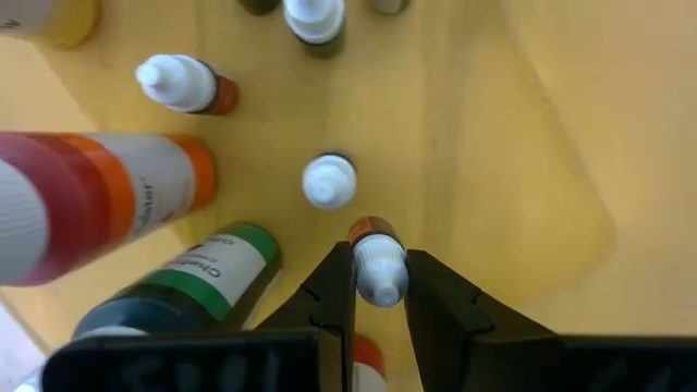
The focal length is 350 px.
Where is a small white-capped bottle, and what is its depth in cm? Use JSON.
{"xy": [180, 82], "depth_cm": 10.4}
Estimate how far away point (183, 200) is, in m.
0.125
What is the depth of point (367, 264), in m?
0.097
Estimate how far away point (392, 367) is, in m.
0.165
